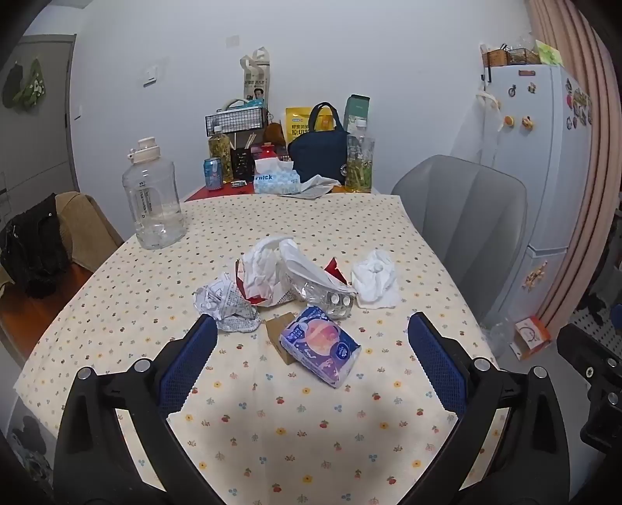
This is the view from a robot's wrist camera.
**32 mm: is the white tissue wad at column 374, row 277 wider than that?
a: Yes
b: No**
a

**Depth to the small cardboard box at column 275, row 325, please.
a: 751 mm
b: 238 mm
c: 423 mm**
b

